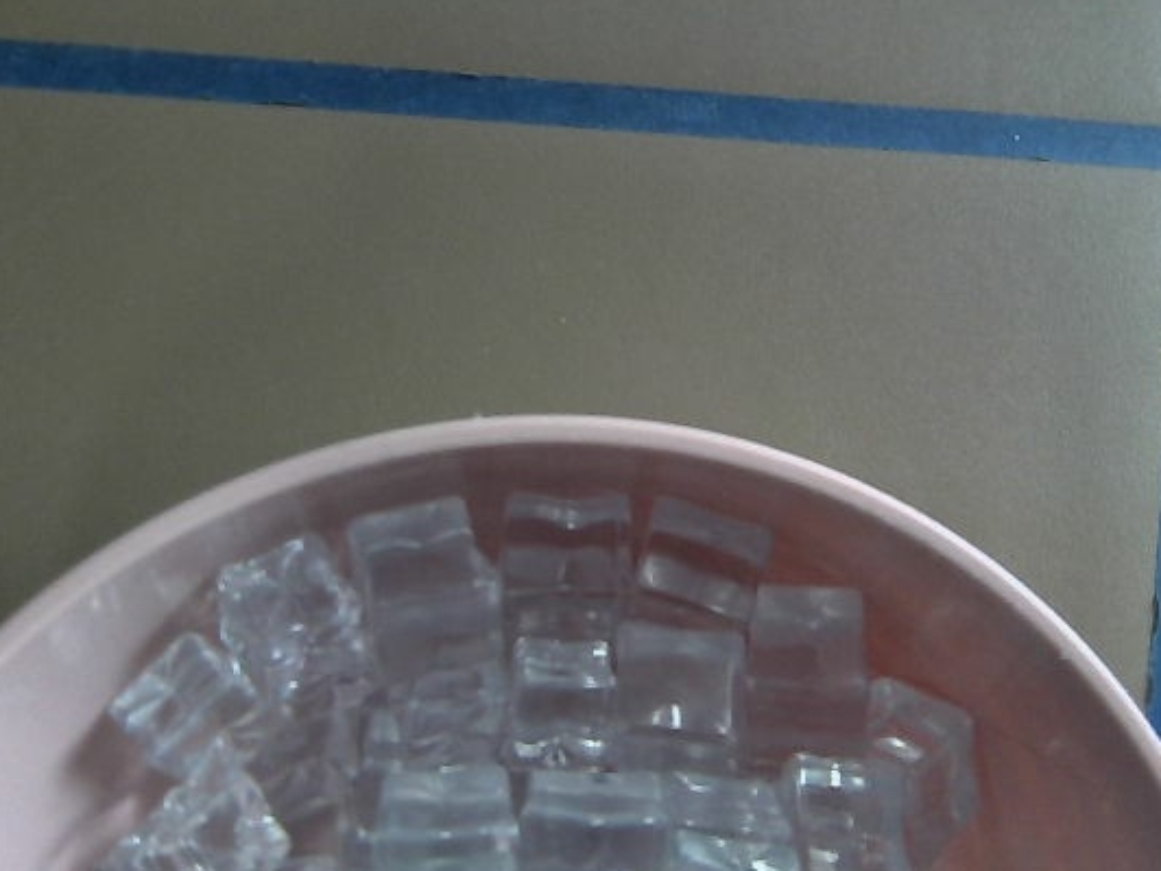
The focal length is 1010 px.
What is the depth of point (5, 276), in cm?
21.7
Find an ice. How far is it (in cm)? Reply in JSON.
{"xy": [431, 590], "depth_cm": 17.8}
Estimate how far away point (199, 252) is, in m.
0.221
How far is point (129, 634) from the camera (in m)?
0.158
